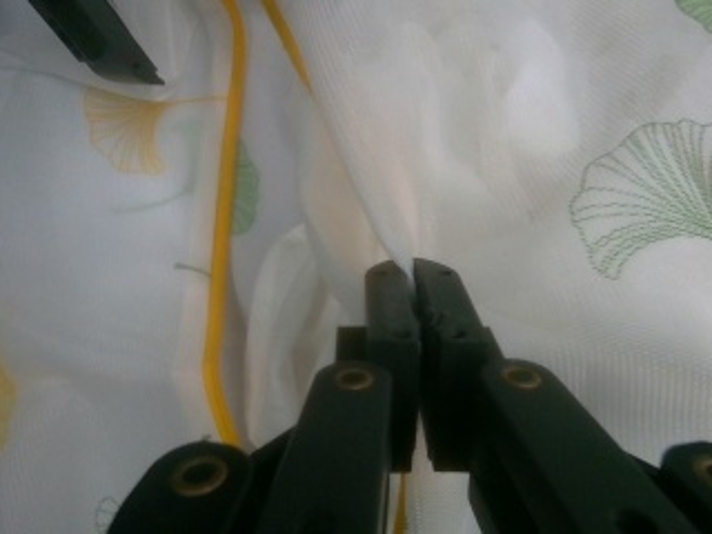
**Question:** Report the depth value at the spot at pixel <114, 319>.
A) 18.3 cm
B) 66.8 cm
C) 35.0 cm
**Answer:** A)

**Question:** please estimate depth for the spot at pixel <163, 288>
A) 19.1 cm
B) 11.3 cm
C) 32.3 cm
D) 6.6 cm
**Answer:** A)

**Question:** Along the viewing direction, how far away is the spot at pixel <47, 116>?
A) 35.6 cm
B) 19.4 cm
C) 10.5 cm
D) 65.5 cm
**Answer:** B)

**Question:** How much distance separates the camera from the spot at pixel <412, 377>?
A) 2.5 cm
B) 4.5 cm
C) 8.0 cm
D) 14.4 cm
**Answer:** C)

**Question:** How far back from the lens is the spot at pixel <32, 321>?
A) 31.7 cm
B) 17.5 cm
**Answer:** B)

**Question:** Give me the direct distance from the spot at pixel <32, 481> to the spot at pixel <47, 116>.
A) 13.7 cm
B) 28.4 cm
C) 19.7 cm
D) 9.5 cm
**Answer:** A)

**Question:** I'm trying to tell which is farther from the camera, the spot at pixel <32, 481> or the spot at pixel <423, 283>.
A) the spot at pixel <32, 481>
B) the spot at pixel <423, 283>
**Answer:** A)

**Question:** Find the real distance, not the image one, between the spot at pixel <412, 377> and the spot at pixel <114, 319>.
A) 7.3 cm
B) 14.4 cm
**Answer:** B)

